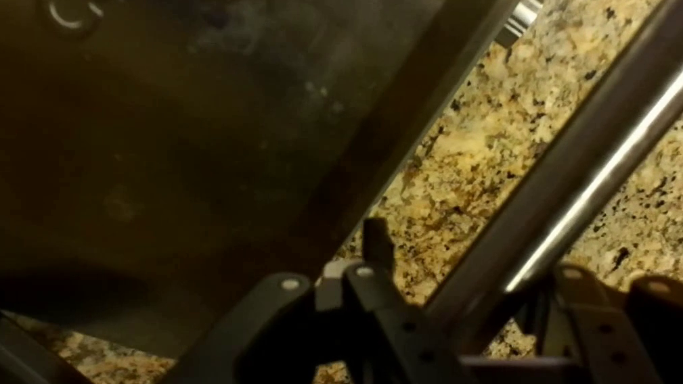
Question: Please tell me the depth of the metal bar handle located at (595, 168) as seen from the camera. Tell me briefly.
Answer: Roughly 11.7 centimeters.

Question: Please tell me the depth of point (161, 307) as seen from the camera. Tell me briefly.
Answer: Roughly 16.7 centimeters.

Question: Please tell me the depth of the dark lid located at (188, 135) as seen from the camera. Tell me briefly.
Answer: Roughly 14.3 centimeters.

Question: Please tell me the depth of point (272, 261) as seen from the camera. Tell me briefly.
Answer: Roughly 16.9 centimeters.

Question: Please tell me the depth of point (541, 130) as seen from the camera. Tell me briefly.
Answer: Roughly 33.6 centimeters.

